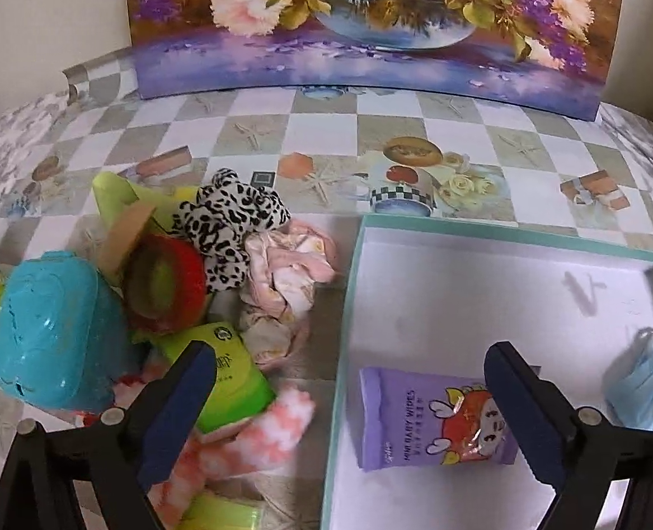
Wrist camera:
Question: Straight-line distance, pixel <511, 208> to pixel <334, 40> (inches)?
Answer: approx. 9.7 inches

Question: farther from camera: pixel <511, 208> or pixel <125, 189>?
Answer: pixel <511, 208>

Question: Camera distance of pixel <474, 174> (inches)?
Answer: approx. 10.8 inches

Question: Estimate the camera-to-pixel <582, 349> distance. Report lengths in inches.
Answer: approx. 7.6 inches

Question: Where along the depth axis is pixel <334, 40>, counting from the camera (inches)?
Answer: approx. 12.0 inches

